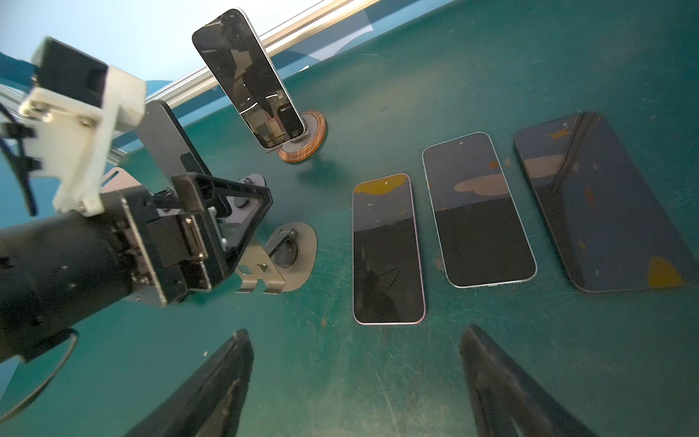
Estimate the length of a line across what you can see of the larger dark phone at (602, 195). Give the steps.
True size ~ 15.1 cm
Edges: (570, 115), (640, 289)
Size in the image = sqrt((640 - 570)**2 + (289 - 115)**2) = 188 px
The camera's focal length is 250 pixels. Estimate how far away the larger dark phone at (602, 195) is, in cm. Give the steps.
Distance from the camera = focal length * true size / size in the image = 250 * 15.1 / 188 = 20.1 cm
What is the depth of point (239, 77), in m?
0.294
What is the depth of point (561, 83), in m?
0.260
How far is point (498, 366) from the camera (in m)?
0.073
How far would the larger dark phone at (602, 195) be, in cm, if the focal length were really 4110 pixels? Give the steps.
Distance from the camera = focal length * true size / size in the image = 4110 * 15.1 / 188 = 330.1 cm
